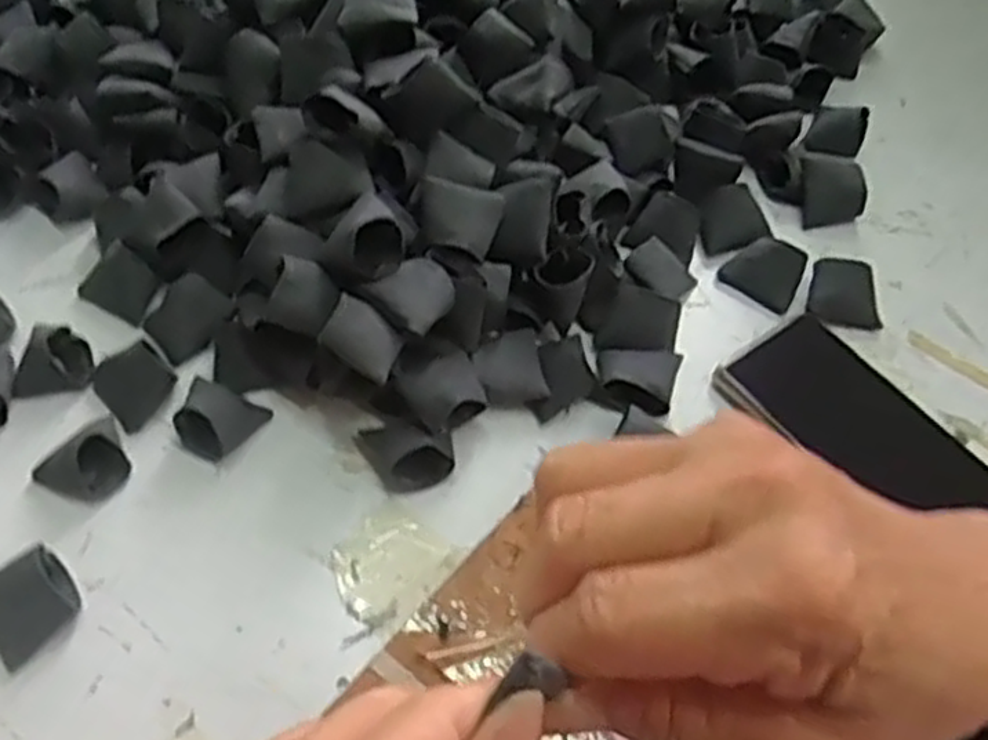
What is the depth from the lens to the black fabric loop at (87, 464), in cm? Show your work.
Edge pixels: (34, 481), (113, 418)
Real size across the line of sight ≈ 4.8 cm
Apparent size = √((113 − 34)² + (481 − 418)²) = 101 px
Focal length ≈ 950 px
Distance from the camera = focal length × real size ÷ apparent size = 950 × 4.8 ÷ 101 = 45.1 cm
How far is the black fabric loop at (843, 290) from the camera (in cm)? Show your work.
Edge pixels: (805, 308), (877, 308)
Real size across the line of sight ≈ 4.1 cm
Apparent size = 877 − 805 = 72 px
Distance from the camera = focal length × real size ÷ apparent size = 950 × 4.1 ÷ 72 = 54.1 cm
